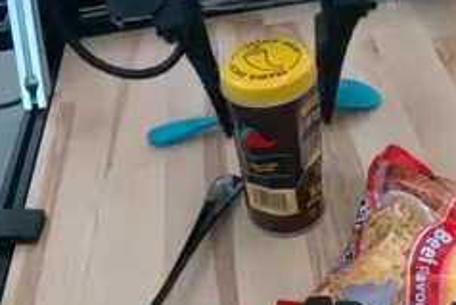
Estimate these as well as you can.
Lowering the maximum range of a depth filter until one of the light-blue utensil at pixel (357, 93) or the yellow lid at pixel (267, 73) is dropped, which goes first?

the light-blue utensil

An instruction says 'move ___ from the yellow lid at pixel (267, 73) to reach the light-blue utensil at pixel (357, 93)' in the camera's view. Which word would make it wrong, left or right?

left

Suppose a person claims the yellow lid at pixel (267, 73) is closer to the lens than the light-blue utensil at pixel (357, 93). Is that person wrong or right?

right

